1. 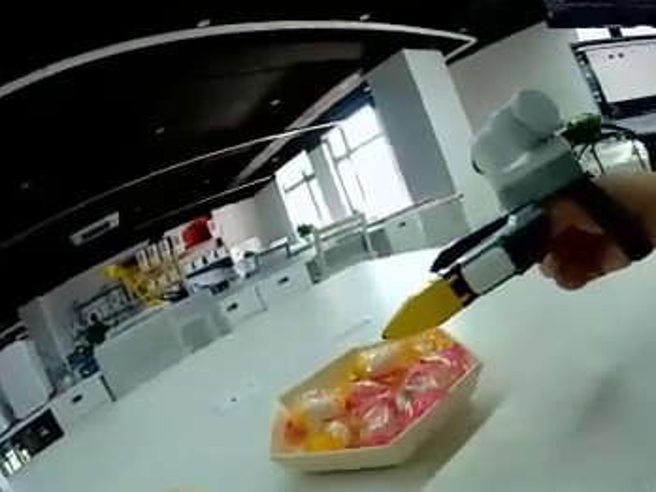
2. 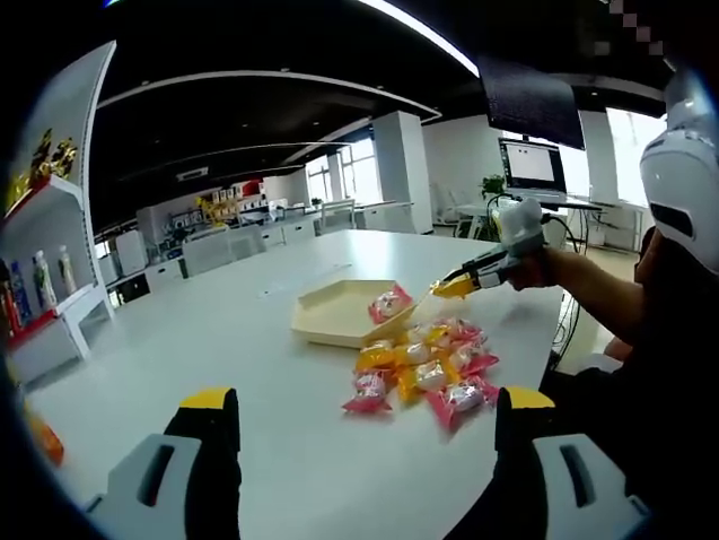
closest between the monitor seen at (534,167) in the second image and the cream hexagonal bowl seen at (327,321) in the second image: The cream hexagonal bowl
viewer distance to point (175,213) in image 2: 5.27 meters
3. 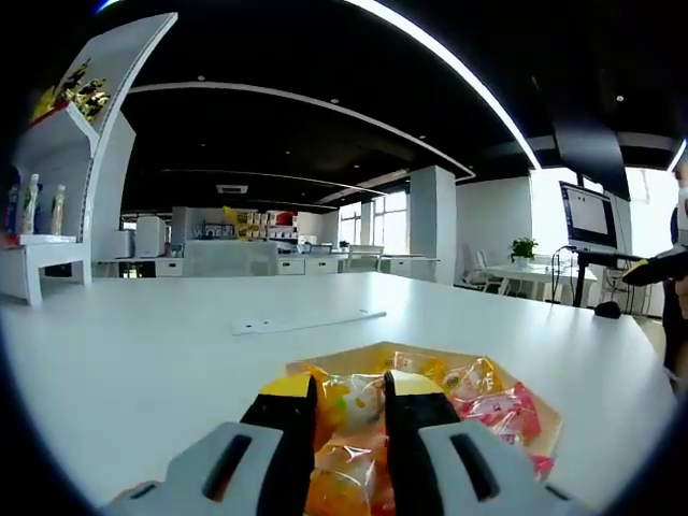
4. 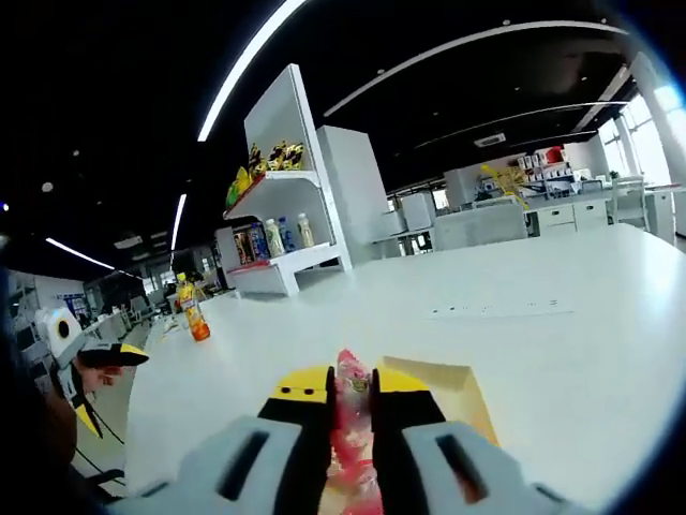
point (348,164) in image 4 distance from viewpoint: 3.01 meters
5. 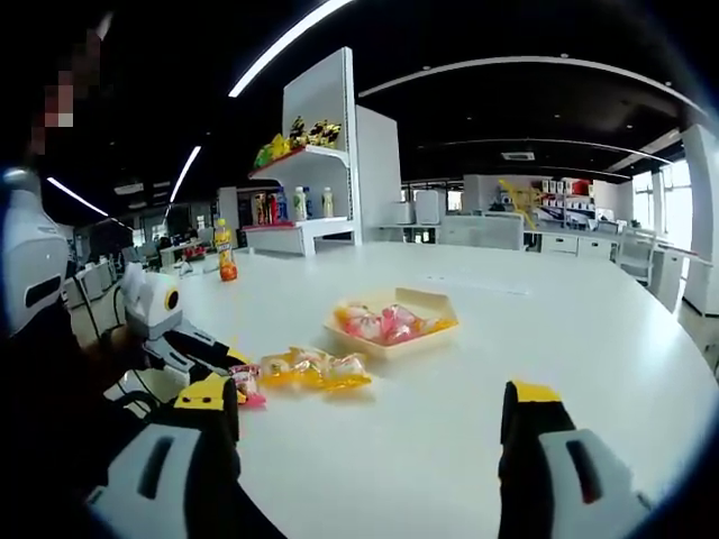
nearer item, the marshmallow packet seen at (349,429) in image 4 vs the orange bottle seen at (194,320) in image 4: The marshmallow packet
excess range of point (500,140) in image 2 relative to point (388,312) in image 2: 0.36 meters
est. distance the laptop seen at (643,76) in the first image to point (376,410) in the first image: 0.98 meters
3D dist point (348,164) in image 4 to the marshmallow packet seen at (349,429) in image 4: 3.25 meters
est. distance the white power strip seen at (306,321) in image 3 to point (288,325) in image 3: 0.04 meters
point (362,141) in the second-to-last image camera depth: 3.37 meters
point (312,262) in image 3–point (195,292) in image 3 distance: 1.88 meters
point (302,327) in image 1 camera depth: 0.84 meters
